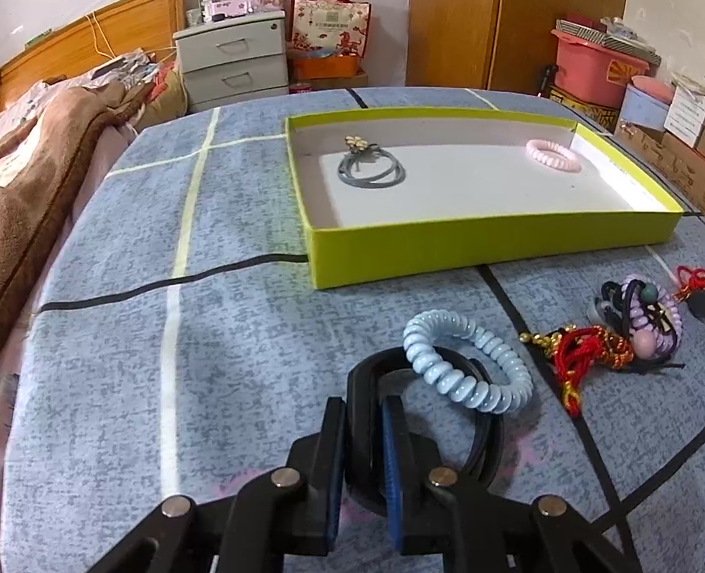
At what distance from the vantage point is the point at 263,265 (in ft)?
0.573

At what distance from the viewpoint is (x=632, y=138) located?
56.5 cm

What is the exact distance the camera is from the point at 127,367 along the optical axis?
132 millimetres

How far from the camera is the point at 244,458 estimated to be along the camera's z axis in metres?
0.111

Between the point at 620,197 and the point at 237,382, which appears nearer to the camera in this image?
the point at 237,382

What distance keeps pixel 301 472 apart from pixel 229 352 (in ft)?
0.258

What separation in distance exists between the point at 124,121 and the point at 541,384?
101.0 cm

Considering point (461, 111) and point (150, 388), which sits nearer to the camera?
point (150, 388)

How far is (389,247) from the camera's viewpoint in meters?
0.153

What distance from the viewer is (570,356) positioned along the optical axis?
121mm

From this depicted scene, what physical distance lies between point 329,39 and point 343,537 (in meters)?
1.685

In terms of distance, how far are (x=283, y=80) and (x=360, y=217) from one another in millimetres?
1234

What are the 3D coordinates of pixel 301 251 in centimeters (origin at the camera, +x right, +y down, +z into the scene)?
(-2.6, -1.8, 18.3)

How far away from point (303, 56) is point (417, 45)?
1.722 ft

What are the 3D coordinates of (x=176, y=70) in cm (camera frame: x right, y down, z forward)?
(-65.2, -81.8, 103.9)

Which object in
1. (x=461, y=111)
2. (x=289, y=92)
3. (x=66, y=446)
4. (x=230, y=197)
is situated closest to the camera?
(x=66, y=446)

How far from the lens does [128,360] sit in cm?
13.4

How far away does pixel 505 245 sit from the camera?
0.544ft

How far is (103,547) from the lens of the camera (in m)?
0.079

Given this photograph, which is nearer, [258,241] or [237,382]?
[237,382]

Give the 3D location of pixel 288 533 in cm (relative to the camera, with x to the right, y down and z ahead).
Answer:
(-1.3, 4.8, 5.7)

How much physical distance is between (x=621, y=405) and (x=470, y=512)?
0.112m

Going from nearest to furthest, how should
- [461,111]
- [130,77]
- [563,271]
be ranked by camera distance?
[563,271] → [461,111] → [130,77]
